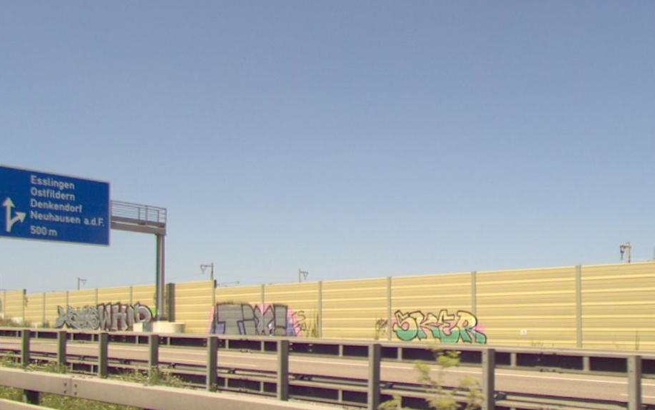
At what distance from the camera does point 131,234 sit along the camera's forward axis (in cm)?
4749

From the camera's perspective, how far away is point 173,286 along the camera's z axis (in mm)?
49108

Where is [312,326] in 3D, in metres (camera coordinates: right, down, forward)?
(-0.78, 6.51, 38.86)

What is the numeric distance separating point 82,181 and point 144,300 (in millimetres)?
10399

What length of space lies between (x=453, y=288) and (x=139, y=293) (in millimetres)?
27636

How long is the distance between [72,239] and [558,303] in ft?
95.8

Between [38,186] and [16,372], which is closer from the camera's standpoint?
[16,372]

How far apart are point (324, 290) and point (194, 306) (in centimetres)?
1237

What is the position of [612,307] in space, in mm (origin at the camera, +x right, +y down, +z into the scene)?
(11105, 3865, 27095)

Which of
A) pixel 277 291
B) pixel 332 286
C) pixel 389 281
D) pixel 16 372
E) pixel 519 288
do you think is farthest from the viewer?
pixel 277 291

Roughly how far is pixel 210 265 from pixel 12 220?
36106mm

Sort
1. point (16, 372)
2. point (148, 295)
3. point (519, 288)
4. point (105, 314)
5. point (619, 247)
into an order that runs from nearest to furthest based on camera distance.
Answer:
point (16, 372) < point (519, 288) < point (619, 247) < point (148, 295) < point (105, 314)

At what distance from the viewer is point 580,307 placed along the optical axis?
92.1 ft

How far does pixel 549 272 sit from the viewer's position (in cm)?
2917

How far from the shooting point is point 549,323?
94.7ft

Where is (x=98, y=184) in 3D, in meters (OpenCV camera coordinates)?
(-14.17, -1.10, 45.77)

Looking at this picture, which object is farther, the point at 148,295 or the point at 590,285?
the point at 148,295

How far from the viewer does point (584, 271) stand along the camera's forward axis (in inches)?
1105

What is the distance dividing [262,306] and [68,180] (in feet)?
45.5

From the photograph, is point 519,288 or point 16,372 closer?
point 16,372

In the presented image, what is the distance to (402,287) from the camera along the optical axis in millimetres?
34630

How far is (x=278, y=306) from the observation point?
41196 millimetres

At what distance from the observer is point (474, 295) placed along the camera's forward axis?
31499 mm
